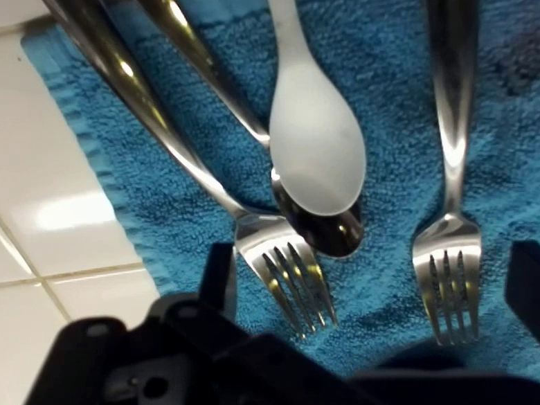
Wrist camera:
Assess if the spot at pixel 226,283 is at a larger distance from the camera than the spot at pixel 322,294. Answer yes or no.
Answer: no
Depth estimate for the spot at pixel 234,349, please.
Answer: roughly 95 millimeters
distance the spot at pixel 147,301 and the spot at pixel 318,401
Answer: roughly 179 millimeters
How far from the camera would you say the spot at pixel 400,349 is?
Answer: roughly 255 millimeters
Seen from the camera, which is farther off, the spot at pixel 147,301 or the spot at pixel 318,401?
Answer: the spot at pixel 147,301
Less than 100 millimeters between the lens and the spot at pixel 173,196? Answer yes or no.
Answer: no
